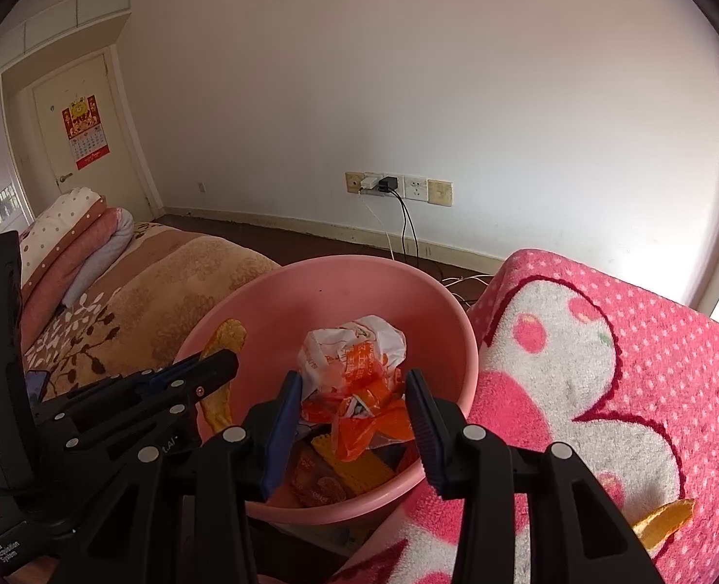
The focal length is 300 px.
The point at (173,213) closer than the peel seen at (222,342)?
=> no
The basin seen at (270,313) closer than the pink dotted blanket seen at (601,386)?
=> no
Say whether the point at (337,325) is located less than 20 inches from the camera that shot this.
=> yes
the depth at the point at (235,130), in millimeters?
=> roughly 1288 millimeters
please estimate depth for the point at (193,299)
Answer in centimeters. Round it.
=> roughly 30 centimeters
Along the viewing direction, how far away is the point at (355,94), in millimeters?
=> roughly 870 millimeters
